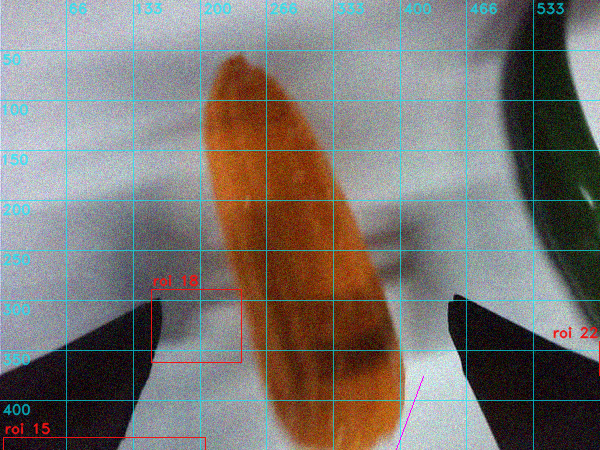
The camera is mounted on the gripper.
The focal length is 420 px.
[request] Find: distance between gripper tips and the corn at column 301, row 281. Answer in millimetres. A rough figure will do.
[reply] 11 mm
